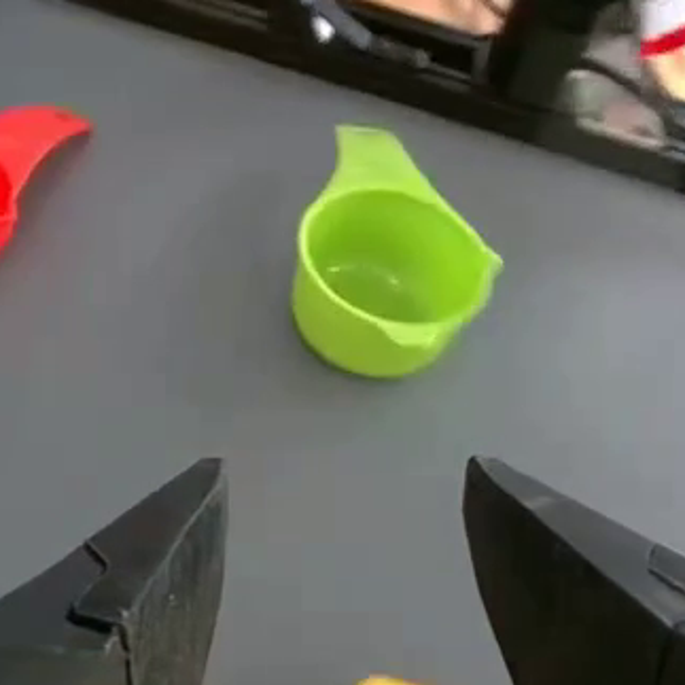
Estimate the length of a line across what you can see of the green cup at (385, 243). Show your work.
Real size ≈ 8.5 cm
Endpoints: (295, 321), (440, 197)
Size in pixels = √((440 - 295)² + (321 - 197)²) = 191 px
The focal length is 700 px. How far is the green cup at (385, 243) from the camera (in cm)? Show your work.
Depth = focal length · real size / size in pixels = 700 · 8.5 / 191 = 31.2 cm
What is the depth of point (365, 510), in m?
0.273
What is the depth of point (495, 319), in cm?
34.3
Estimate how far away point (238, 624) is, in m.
0.240
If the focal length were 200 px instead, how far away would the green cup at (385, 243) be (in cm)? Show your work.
Depth = focal length · real size / size in pixels = 200 · 8.5 / 191 = 8.9 cm
